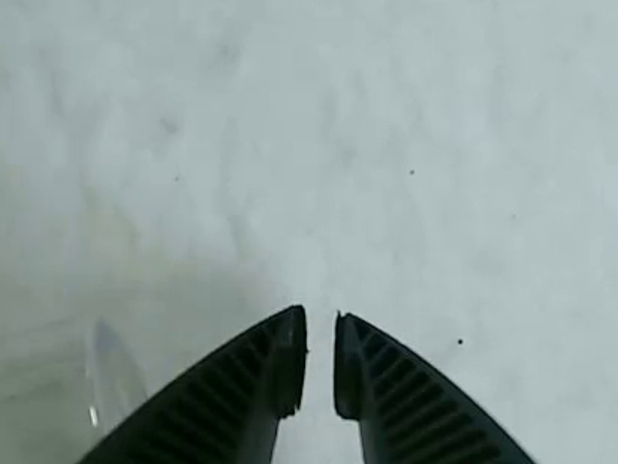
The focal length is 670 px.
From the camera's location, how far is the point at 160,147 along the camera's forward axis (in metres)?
0.152

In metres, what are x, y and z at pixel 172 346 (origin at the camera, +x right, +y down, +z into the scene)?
(-0.030, 0.025, 0.148)

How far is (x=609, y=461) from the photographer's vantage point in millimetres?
152

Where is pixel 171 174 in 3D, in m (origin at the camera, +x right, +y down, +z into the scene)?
(-0.030, -0.013, 0.152)

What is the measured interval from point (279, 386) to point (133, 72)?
7.8cm

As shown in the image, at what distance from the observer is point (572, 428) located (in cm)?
15.2

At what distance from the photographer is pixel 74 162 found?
5.93 inches

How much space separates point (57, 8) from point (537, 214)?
0.117 metres

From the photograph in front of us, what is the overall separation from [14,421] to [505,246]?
0.114 m

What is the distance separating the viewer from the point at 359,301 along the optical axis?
15.2 centimetres

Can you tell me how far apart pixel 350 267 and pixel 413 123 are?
3.7cm

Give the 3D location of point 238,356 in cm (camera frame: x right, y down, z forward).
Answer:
(-1.2, 2.2, 11.9)

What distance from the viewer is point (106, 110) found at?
0.152 m

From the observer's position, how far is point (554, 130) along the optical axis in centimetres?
15.9

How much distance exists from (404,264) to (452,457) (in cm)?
6.5

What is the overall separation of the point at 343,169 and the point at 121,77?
0.172ft

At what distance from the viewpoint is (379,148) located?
156mm

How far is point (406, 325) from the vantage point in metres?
0.152
